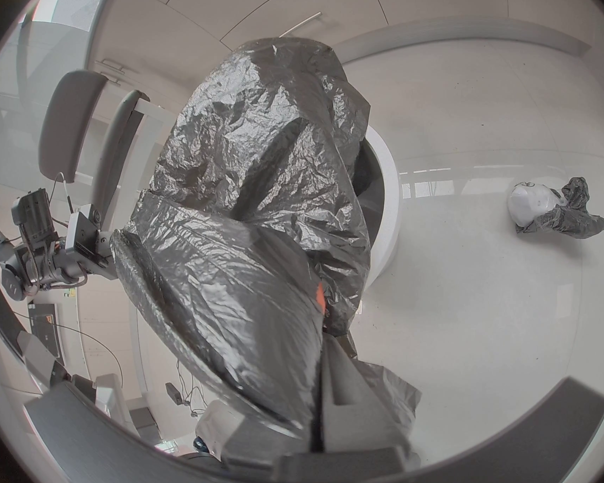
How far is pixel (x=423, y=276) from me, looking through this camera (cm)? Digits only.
29.8
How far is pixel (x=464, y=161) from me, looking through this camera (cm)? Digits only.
26.6
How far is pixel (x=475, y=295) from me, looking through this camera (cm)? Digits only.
23.7
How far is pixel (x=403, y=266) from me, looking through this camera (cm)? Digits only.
32.3
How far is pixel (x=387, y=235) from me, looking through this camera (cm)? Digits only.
12.3
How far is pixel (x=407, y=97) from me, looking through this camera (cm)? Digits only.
34.4
